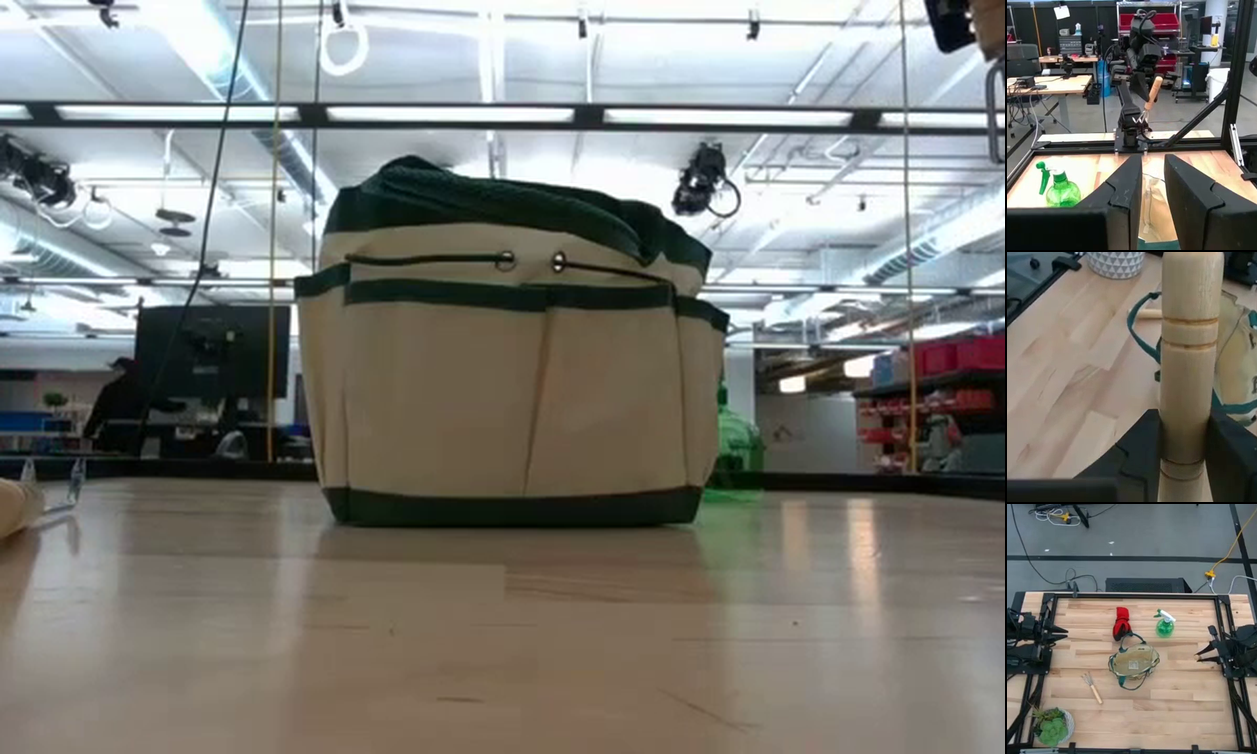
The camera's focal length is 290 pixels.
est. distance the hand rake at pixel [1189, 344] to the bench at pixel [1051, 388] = 15 in.
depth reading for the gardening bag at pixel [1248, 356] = 15 in.
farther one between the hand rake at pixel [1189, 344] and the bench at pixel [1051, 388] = The bench.
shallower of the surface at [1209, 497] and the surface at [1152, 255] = The surface at [1209, 497].
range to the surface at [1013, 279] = 74 in.
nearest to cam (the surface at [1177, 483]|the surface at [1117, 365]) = The surface at [1177, 483].
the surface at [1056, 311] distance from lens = 21 in.
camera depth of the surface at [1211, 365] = 3 in.
